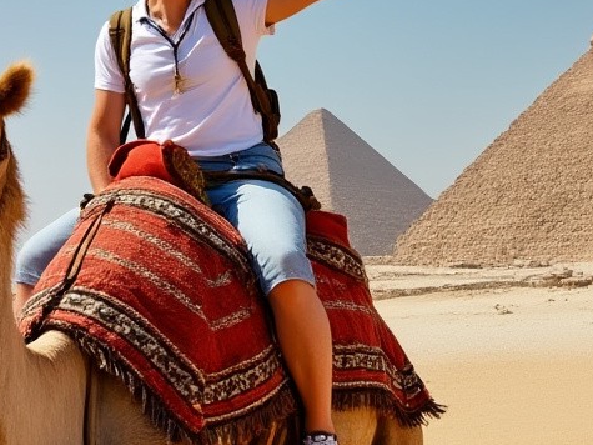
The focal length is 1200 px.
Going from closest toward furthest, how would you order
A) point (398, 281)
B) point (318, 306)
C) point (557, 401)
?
point (318, 306)
point (557, 401)
point (398, 281)

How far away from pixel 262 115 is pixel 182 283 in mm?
723

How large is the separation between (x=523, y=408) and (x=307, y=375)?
32.0 ft

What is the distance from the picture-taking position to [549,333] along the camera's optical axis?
19.1 meters

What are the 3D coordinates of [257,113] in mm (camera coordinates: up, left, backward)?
(289, 101, -3195)

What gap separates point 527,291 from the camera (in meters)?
28.7

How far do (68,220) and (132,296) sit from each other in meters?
0.60

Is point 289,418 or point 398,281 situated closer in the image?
point 289,418

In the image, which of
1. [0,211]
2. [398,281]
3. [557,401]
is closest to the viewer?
[0,211]

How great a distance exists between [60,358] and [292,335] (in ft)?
1.87

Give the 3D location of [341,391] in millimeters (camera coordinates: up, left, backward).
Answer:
(-427, -114, -3024)

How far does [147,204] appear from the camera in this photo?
2.78m

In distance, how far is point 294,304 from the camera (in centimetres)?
277

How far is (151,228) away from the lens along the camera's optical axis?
272 cm

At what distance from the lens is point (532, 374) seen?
48.4 ft

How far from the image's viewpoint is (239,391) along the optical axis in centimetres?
262

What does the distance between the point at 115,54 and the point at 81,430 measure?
1.13 meters

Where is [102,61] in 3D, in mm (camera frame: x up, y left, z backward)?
(427, 513, -3246)

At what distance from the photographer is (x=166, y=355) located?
98.7 inches

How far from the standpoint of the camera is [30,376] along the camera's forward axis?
2324mm

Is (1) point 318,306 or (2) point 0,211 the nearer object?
(2) point 0,211

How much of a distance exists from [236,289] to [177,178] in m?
0.34

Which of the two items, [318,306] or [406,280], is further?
[406,280]
